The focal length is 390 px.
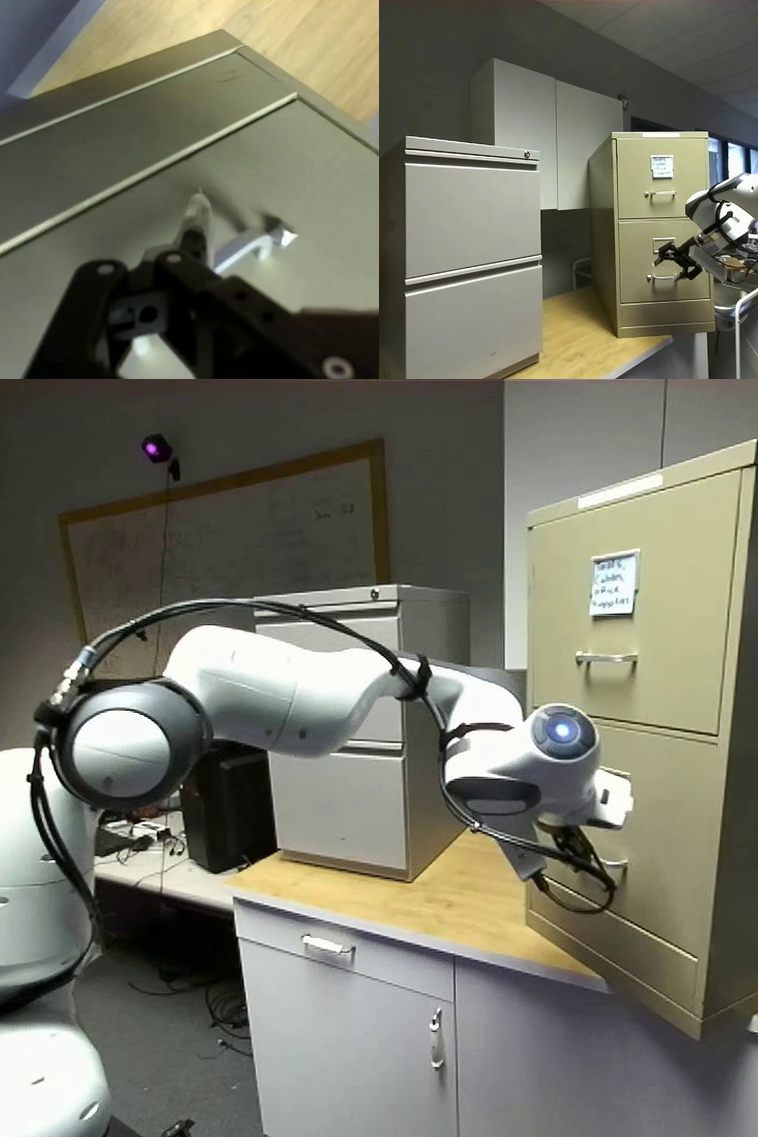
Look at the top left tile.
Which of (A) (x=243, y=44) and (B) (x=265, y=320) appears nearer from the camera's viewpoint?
(B) (x=265, y=320)

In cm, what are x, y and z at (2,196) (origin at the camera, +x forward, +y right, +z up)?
(27.2, -12.3, -0.5)

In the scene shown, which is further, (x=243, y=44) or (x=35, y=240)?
(x=243, y=44)

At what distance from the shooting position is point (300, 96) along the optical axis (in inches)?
13.60

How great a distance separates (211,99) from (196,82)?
1.08 inches

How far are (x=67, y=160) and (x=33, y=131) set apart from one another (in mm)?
45

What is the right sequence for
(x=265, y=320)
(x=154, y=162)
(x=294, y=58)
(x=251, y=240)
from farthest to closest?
(x=294, y=58) > (x=154, y=162) > (x=251, y=240) > (x=265, y=320)

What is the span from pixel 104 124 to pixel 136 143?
34mm

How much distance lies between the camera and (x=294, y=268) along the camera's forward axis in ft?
0.777

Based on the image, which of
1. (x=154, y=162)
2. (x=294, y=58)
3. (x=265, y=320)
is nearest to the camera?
(x=265, y=320)

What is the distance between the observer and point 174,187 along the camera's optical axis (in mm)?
279

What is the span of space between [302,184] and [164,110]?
0.132 metres

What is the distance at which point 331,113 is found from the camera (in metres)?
0.331

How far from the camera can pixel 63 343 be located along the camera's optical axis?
3.44 inches

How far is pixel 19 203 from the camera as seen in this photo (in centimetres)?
26.9

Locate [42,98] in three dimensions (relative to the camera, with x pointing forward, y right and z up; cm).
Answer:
(33.8, -12.1, 7.5)

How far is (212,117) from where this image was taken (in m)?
0.326

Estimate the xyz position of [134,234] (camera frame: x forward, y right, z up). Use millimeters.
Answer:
(254, -35, -29)

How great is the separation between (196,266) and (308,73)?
0.517 m

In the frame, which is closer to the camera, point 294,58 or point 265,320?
point 265,320

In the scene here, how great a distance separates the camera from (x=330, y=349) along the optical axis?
71 millimetres

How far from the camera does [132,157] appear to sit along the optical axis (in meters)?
0.296

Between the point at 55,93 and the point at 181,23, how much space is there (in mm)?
137
